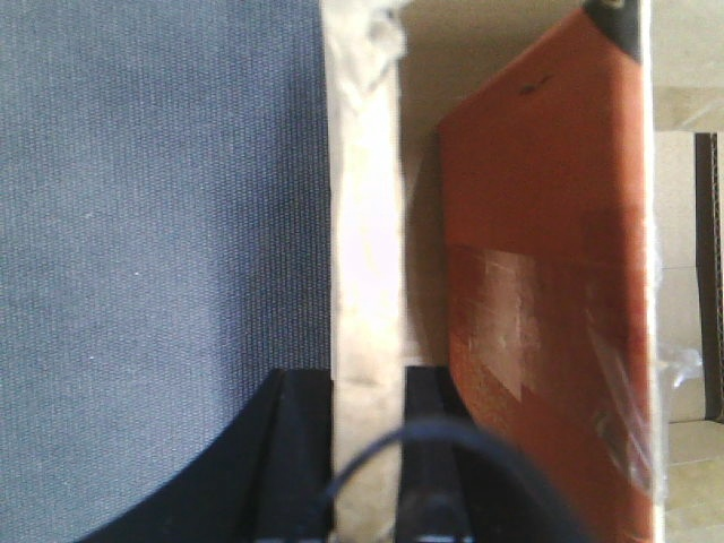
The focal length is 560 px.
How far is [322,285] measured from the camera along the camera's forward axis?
0.267 m

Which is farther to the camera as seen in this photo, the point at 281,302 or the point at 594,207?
the point at 281,302

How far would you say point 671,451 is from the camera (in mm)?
267

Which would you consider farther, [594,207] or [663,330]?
[663,330]

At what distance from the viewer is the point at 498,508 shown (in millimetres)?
77

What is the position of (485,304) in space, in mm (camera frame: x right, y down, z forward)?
(50, 22, 203)

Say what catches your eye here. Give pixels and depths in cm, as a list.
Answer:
- orange-brown taped panel (544,284): 15.1 cm
- upright cardboard wall (365,227): 8.1 cm

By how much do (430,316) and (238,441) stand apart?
0.637ft

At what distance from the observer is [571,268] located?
0.445ft

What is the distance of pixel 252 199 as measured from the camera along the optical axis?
26.2cm

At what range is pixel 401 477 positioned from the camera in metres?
0.081

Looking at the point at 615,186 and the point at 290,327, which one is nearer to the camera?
the point at 615,186

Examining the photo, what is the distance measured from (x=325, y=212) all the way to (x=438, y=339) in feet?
0.272

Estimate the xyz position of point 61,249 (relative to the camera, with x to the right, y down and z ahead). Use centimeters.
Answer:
(-12.8, 0.2, 25.3)

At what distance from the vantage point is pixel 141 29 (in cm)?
25.2

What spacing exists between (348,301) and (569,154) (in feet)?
0.260

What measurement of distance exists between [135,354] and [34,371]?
0.043 metres

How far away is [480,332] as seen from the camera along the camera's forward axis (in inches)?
8.34
